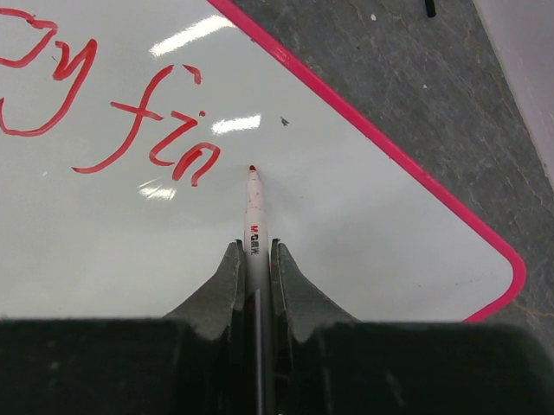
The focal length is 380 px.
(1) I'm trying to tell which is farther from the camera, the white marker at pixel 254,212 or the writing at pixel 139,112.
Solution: the writing
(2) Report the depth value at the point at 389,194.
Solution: 18.6 cm
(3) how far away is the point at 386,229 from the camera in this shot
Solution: 19.5 cm
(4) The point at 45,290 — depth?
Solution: 24.0 cm
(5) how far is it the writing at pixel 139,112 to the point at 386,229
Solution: 13.6 cm
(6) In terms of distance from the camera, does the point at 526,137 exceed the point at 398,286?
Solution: yes
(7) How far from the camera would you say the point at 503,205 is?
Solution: 47.1 cm
